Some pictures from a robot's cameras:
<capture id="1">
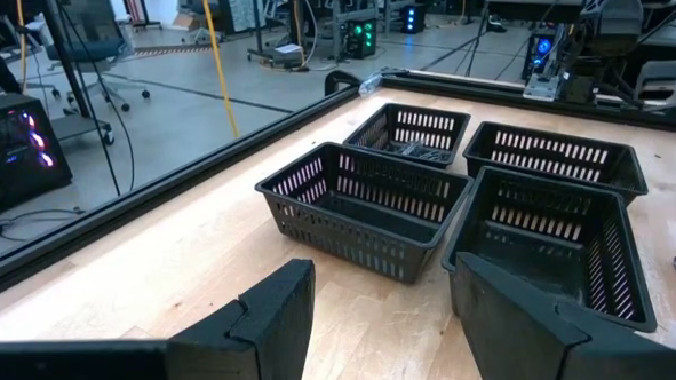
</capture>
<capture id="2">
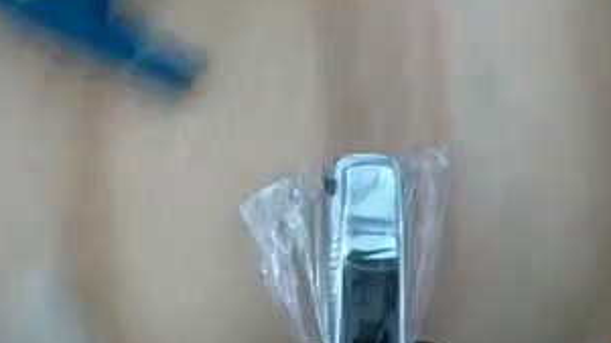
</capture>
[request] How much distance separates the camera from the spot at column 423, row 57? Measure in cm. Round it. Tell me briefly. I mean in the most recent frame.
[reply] 12 centimeters or so.
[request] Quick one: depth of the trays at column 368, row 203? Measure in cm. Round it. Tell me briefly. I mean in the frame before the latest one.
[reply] Estimated at 38 centimeters.
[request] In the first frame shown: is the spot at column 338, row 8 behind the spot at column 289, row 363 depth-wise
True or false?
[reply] true
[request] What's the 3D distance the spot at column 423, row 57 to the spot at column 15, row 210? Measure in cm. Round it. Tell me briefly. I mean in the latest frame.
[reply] I'd say 8 centimeters.
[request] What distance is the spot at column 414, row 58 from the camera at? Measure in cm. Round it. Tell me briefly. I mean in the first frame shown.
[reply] Somewhere near 456 centimeters.
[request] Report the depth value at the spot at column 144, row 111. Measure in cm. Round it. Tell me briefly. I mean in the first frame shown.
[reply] Depth: 316 centimeters.
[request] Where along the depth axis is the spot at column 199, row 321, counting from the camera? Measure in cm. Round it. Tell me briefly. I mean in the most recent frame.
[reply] Around 12 centimeters.
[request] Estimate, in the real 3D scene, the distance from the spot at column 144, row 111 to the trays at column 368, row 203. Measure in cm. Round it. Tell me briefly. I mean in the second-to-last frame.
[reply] Best guess: 330 centimeters.
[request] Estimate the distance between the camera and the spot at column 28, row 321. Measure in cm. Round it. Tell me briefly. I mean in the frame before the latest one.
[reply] I'd say 26 centimeters.
